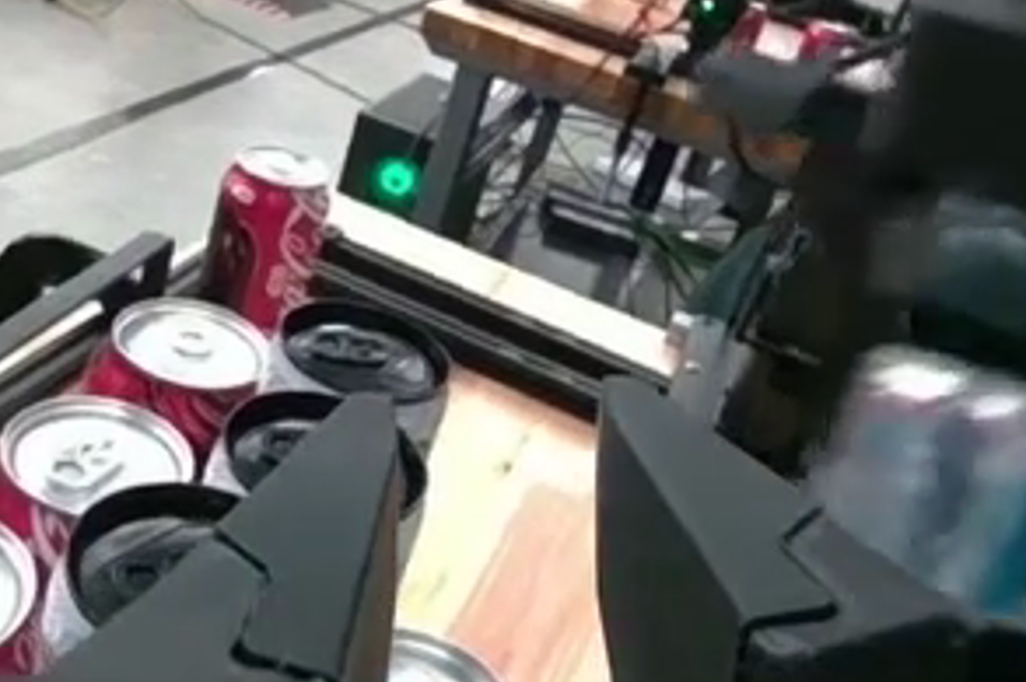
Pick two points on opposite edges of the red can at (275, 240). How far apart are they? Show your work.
True size ≈ 6.4 cm
Edge pixels: (211, 225), (317, 250)
Apparent size = √((317 − 211)² + (250 − 225)²) = 109 px
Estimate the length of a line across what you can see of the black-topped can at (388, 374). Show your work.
True size ≈ 5.5 cm
Edge pixels: (283, 329), (447, 400)
Apparent size = √((447 − 283)² + (400 − 329)²) = 179 px
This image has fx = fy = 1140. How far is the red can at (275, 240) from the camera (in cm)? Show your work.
Distance = focal length × true size ÷ apparent size = 1140 × 6.4 ÷ 109 = 66.9 cm
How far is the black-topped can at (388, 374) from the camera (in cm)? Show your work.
Distance = focal length × true size ÷ apparent size = 1140 × 5.5 ÷ 179 = 35.0 cm
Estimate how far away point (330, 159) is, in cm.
350.2
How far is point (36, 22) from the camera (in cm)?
398.7
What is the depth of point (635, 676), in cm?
9.0
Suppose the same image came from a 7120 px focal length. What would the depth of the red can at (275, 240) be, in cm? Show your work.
Distance = focal length × true size ÷ apparent size = 7120 × 6.4 ÷ 109 = 418.1 cm
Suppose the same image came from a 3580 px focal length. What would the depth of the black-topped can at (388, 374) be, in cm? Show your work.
Distance = focal length × true size ÷ apparent size = 3580 × 5.5 ÷ 179 = 110.0 cm
